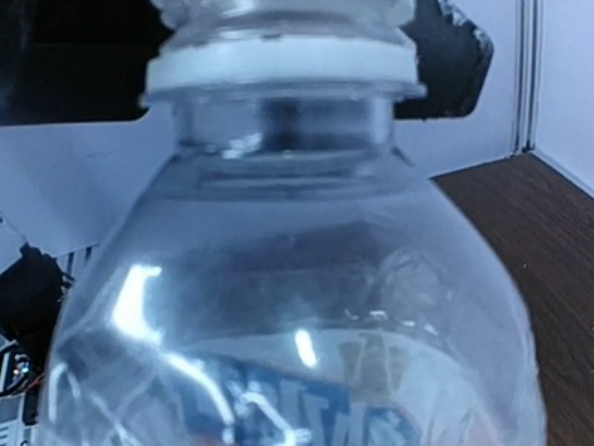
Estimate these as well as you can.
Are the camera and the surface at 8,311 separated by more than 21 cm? Yes
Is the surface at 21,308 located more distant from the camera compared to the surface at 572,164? No
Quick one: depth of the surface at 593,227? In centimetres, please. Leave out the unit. 59.7
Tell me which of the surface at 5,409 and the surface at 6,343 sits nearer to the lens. surface at 5,409
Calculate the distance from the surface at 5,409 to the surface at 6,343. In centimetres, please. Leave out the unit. 11.6
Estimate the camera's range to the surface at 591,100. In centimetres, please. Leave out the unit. 63.7
